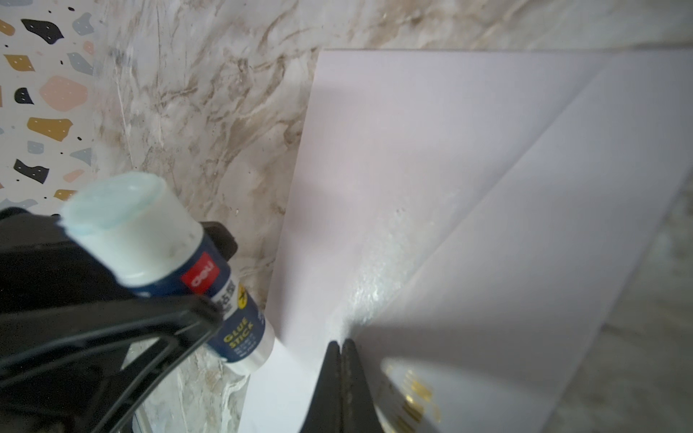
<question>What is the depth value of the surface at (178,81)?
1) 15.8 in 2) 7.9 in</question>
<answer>2</answer>
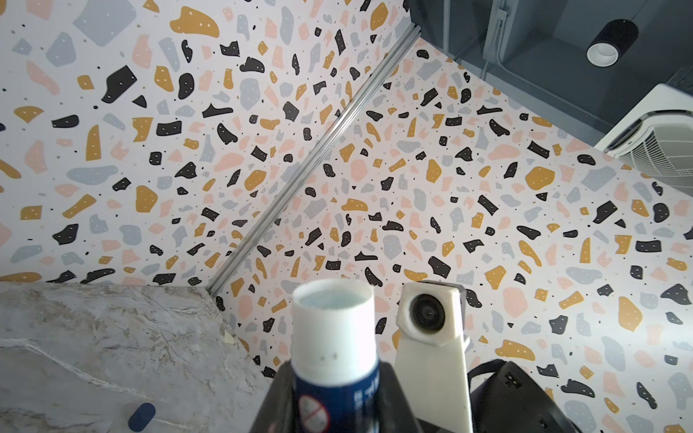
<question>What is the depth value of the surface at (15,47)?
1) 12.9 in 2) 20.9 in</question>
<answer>1</answer>
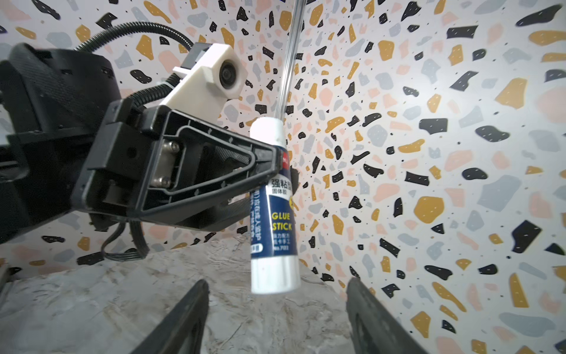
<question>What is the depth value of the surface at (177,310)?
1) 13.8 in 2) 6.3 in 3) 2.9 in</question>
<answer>3</answer>
